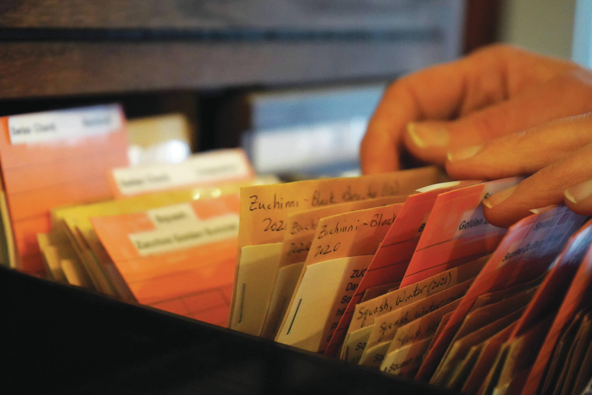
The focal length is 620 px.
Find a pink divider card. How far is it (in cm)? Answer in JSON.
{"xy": [510, 268], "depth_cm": 19.3}
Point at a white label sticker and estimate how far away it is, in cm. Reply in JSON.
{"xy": [183, 172], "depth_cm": 29.5}
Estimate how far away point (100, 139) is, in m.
0.287
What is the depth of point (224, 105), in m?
0.355
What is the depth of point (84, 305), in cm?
20.3
